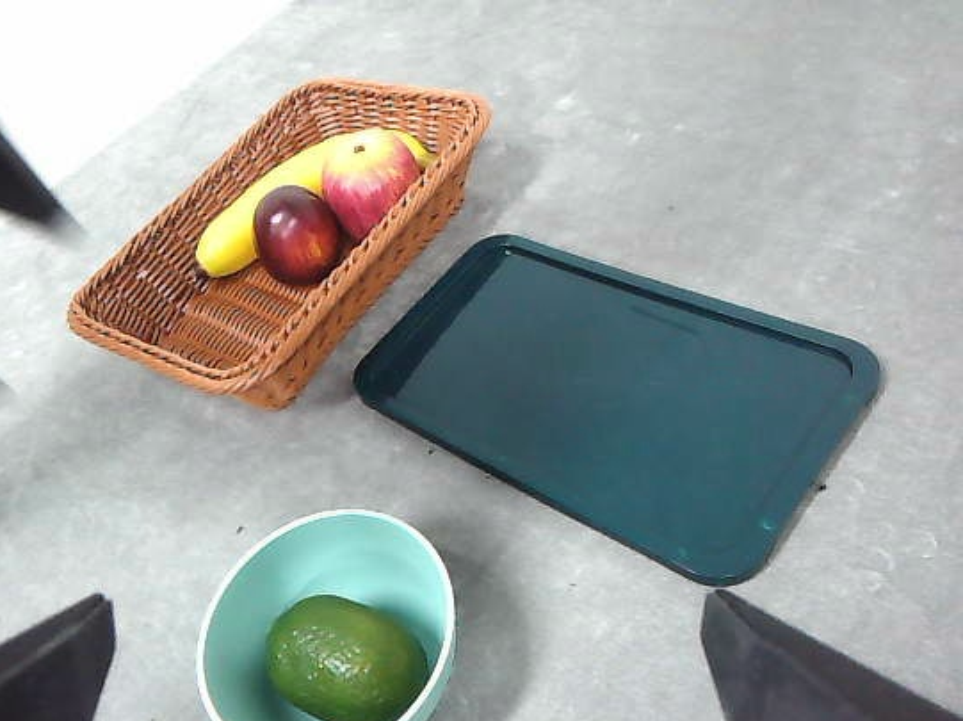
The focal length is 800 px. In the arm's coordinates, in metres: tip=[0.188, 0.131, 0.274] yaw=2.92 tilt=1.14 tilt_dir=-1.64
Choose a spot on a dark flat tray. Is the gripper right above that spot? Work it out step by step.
Dark flat tray: at (627, 399)
Where the gripper would land: below the image
Error right in the image: about 0.052 m
Error up in the image: about 0.252 m
Image right, in the arm's axes = (cos(yaw), sin(yaw)) = (cos(2.92), sin(2.92)) = (-0.976, 0.220)
Image up, in the arm's axes = (-sin(yaw), cos(yaw)) = (-0.220, -0.976)
Move = error right * image right + error up * image up = 0.052 * (-0.976, 0.220) + 0.252 * (-0.220, -0.976) = (-0.106, -0.235) m
Goal = tip + move = (0.188, 0.131) + (-0.106, -0.235) = (0.082, -0.104) m
Length of the move = sqrt((-0.106)^2 + (-0.235)^2) = 0.258 m
Lined up (within 0.02 m)? 0.258 >= 0.02, so no
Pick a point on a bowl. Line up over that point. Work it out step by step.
Bowl: at (232, 688)
Where the gripper would land: below the image
Error right in the image: about -0.144 m
Error up in the image: about 0.093 m
Image right, in the arm's axes = (cos(yaw), sin(yaw)) = (cos(2.92), sin(2.92)) = (-0.976, 0.220)
Image up, in the arm's axes = (-sin(yaw), cos(yaw)) = (-0.220, -0.976)
Move = error right * image right + error up * image up = -0.144 * (-0.976, 0.220) + 0.093 * (-0.220, -0.976) = (0.120, -0.122) m
Goal = tip + move = (0.188, 0.131) + (0.120, -0.122) = (0.308, 0.009) m
Length of the move = sqrt(0.120^2 + (-0.122)^2) = 0.171 m
Already lined up (within 0.02 m)? 0.171 >= 0.02, so no
